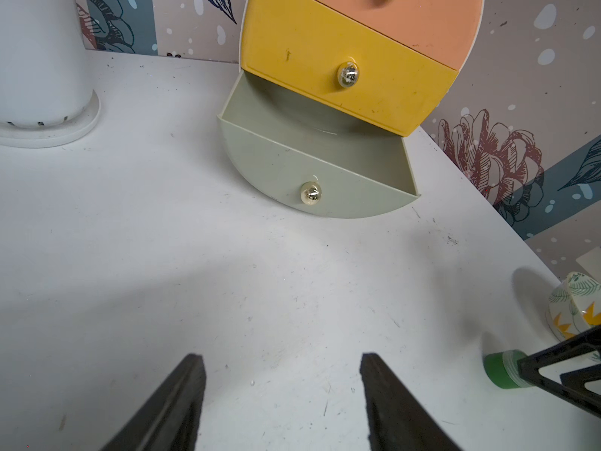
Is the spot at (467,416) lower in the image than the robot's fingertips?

Yes

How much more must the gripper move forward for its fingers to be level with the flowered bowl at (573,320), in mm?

173 millimetres

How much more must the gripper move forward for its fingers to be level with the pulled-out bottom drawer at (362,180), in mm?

184 millimetres

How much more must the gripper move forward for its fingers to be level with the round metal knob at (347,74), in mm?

236 millimetres

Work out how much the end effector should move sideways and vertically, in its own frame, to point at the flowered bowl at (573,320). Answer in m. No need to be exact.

Right 0.37 metres, down 0.17 metres

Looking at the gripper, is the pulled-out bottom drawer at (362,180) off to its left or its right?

Right

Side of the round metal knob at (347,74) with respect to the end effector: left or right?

Right

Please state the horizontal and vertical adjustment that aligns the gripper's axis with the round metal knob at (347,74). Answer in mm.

Right 66 millimetres, up 96 millimetres

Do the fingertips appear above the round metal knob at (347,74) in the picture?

No

